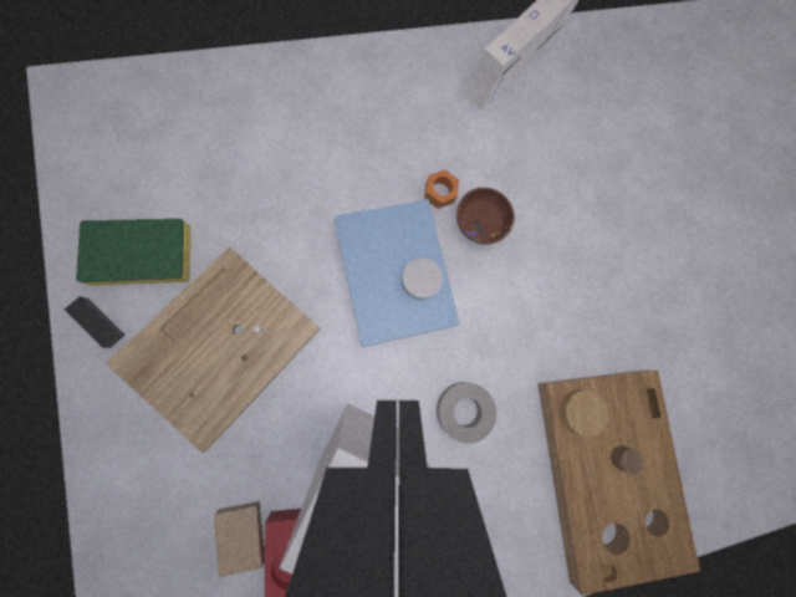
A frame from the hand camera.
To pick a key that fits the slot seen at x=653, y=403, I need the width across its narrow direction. 1.2 cm
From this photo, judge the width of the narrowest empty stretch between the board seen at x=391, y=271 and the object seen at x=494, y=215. 2.9 cm
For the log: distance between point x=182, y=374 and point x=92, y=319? 11.1 cm
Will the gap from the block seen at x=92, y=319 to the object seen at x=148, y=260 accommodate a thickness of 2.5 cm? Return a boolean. false
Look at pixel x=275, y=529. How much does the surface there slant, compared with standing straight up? 89°
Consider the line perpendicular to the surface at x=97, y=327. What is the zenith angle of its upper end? 0°
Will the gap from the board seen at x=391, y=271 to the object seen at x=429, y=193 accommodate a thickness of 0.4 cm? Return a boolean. true
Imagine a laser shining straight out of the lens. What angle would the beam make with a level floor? 79°
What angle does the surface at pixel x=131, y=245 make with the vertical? 90°
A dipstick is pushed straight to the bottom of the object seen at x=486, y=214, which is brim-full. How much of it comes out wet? 1.7 cm
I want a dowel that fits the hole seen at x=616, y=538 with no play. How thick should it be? 3.2 cm
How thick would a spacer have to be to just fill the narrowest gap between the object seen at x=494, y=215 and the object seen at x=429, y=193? 0.5 cm
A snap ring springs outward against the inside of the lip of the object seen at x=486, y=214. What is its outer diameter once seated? 6.6 cm
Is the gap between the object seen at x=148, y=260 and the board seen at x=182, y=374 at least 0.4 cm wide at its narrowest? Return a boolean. true
